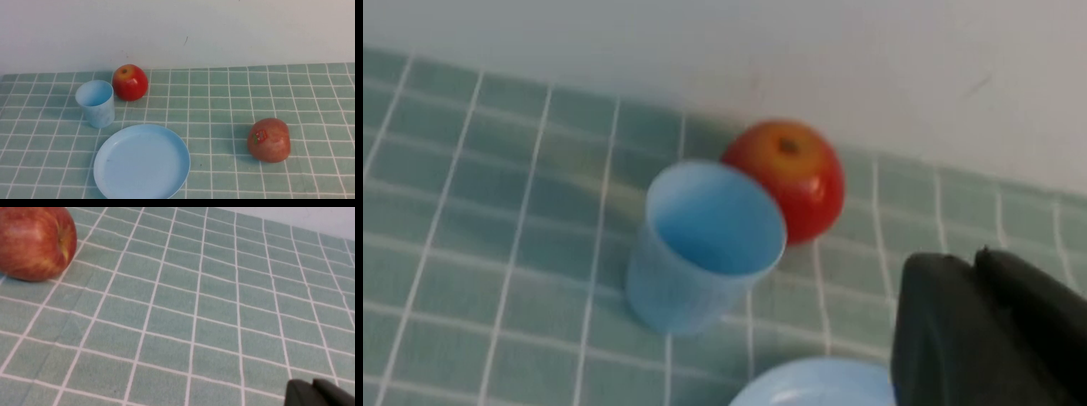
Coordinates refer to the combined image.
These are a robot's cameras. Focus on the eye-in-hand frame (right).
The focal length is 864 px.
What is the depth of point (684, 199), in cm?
49.8
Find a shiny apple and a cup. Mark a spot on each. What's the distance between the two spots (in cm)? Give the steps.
Shiny apple: pixel (789, 175), depth ~ 50.2 cm
Cup: pixel (701, 246), depth ~ 50.9 cm
Difference across the image ~ 6.6 cm
Depth difference = 50.9 - 50.2 = 0.7 cm
Total distance = sqrt(difference across the image**2 + depth difference**2) = sqrt(6.6**2 + 0.7**2) = 6.6 cm
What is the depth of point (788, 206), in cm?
50.2
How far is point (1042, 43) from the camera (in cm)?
56.2
